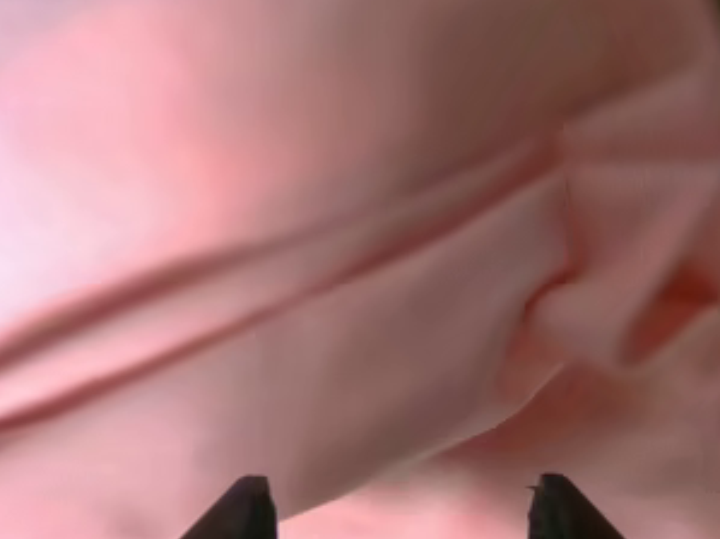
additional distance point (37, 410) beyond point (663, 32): 27 mm
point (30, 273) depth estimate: 156 mm
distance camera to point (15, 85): 155 mm
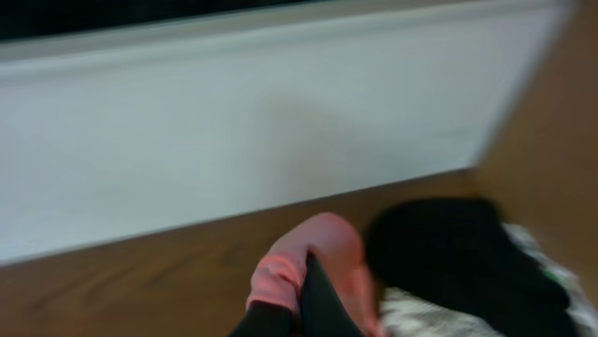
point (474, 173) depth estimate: 673 mm
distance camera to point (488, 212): 580 mm
